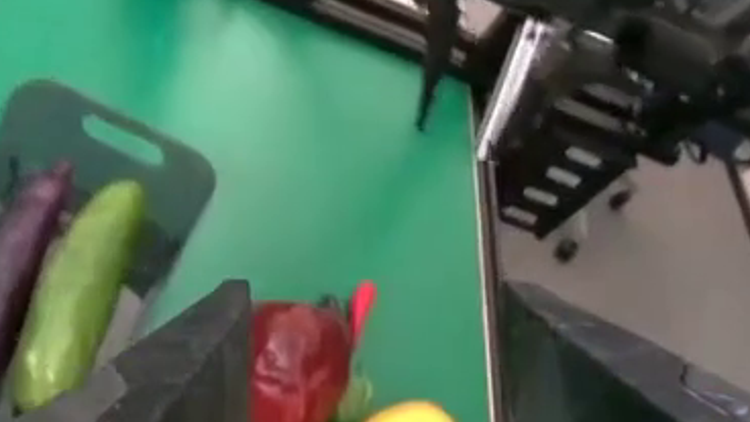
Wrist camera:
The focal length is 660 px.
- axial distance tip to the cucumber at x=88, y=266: 257 mm
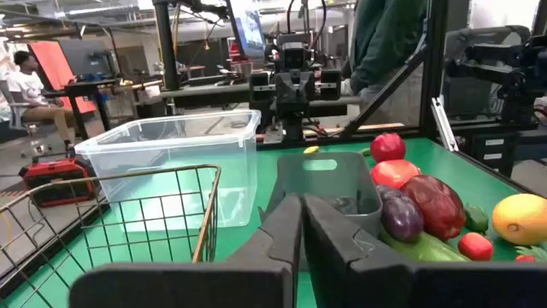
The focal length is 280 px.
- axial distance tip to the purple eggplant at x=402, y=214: 155 mm
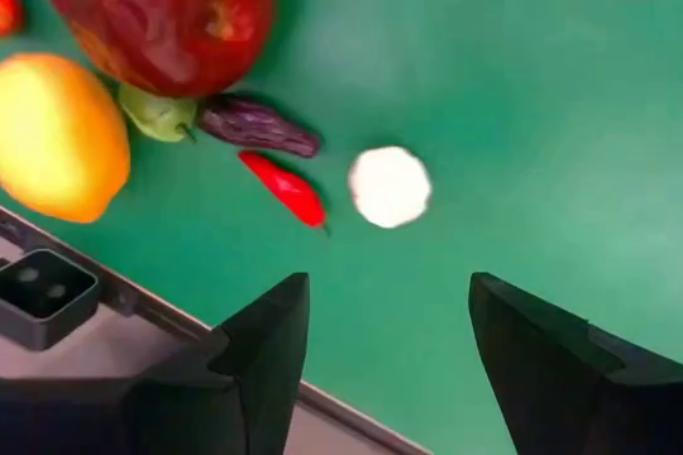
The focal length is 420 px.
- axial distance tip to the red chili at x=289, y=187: 100 mm
